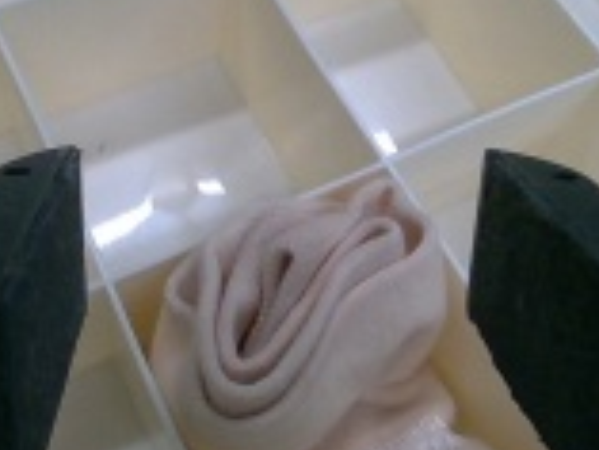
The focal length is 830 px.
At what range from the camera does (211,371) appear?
0.421ft

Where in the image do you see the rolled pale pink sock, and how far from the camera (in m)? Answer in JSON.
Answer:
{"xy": [310, 371], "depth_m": 0.132}

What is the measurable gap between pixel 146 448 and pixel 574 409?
4.49 inches

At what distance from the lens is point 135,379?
15.8 cm

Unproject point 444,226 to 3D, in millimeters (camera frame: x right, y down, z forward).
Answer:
(35, 0, 211)

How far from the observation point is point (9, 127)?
7.72 inches

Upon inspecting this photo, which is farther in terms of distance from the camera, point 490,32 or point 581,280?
point 490,32

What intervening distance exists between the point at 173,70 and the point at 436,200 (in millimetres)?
74

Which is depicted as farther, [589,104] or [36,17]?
[589,104]

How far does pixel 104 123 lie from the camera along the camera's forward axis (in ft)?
0.669

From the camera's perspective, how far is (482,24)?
210mm

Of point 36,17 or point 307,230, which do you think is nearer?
point 307,230

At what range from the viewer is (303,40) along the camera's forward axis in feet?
0.556

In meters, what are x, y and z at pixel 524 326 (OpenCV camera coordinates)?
(0.024, 0.011, 0.093)

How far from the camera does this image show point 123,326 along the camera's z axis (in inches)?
5.48

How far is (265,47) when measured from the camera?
187mm

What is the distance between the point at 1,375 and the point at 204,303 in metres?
0.063

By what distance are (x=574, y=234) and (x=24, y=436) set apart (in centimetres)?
5.5
